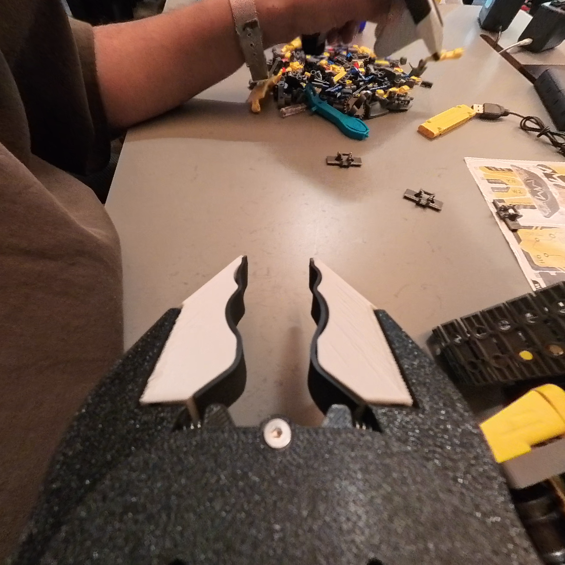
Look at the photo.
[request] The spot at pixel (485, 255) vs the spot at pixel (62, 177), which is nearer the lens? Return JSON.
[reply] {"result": "spot at pixel (62, 177)"}
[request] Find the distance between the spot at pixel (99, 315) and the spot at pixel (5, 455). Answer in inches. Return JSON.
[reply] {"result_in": 2.6}
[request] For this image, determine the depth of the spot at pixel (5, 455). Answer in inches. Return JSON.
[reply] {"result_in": 3.7}
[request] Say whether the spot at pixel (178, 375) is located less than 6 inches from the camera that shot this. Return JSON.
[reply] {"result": true}
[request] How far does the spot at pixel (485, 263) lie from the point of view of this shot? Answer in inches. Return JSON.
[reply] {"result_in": 8.2}
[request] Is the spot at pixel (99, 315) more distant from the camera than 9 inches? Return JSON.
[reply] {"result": false}
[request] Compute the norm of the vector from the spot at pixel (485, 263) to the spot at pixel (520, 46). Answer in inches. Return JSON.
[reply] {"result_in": 21.1}
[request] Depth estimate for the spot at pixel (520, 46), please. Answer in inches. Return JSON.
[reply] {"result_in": 17.0}
